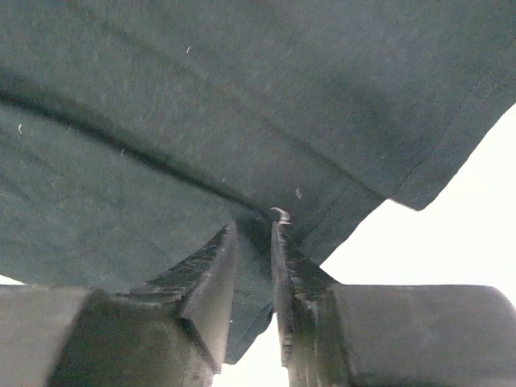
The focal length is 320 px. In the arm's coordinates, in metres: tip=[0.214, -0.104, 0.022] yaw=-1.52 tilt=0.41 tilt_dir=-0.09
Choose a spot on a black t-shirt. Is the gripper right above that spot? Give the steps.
Black t-shirt: at (162, 121)
Where the gripper would land: (253, 223)
Error right in the picture ≈ -0.037 m
Error up in the picture ≈ 0.050 m
Picture right, in the arm's axes = (cos(yaw), sin(yaw)) = (cos(-1.52), sin(-1.52)) = (0.051, -0.999)
Picture up, in the arm's axes = (-sin(yaw), cos(yaw)) = (0.999, 0.051)
Move = error right × picture right + error up × picture up = -0.037 × (0.051, -0.999) + 0.050 × (0.999, 0.051) = (0.048, 0.040) m
New position = tip + move = (0.214, -0.104) + (0.048, 0.040) = (0.262, -0.064) m
Distance to move = √(0.048² + 0.040²) = 0.062 m
Lined up (within 0.02 m)? 0.062 ≥ 0.02, so no
